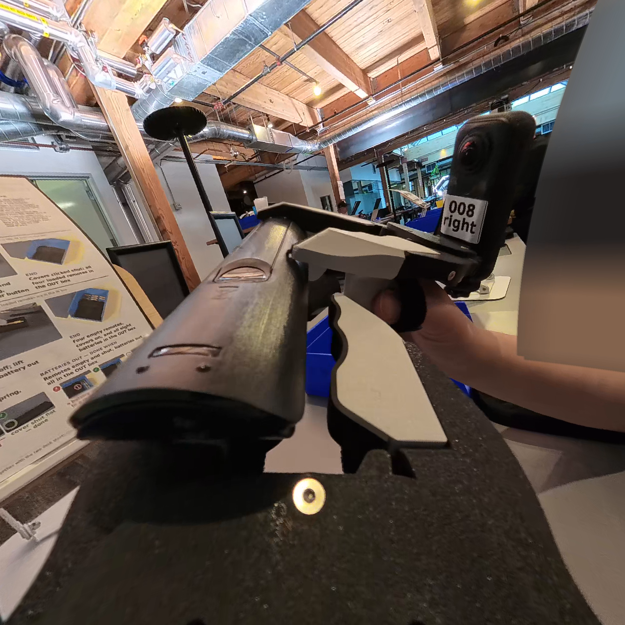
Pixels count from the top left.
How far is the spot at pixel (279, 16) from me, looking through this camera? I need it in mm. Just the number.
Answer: 2056
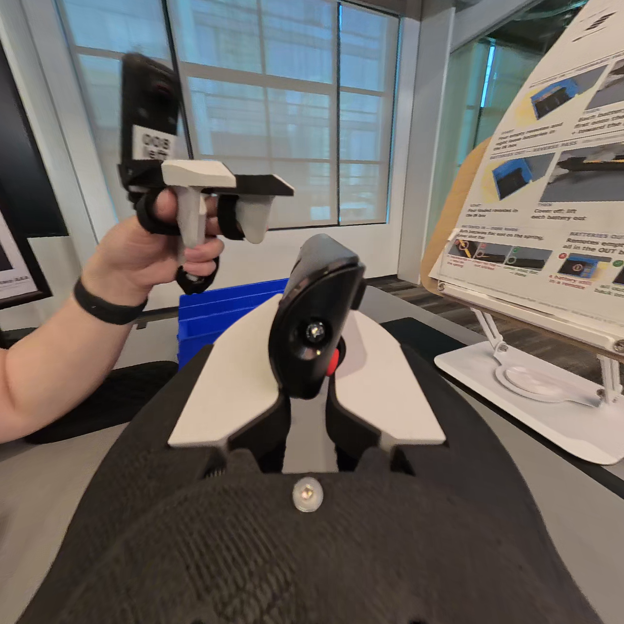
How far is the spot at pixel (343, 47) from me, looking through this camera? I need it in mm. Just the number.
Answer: 2618
